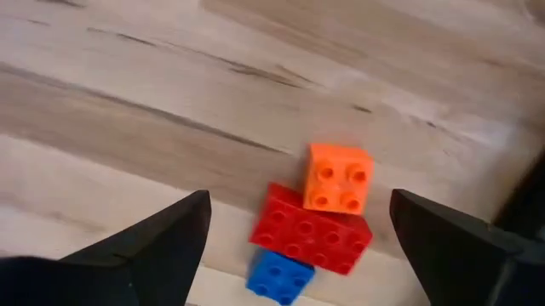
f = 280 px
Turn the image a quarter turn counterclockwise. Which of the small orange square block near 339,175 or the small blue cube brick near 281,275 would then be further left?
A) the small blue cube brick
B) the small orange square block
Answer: B
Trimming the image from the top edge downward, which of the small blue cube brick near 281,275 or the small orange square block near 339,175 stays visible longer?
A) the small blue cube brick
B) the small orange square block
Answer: A
